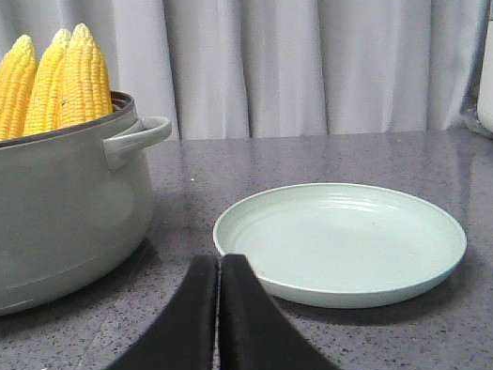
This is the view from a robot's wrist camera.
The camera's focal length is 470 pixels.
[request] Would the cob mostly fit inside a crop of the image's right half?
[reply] no
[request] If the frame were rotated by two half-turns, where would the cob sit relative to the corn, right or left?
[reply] right
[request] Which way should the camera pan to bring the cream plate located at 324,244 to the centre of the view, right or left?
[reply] right
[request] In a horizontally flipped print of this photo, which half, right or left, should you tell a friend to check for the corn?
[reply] right
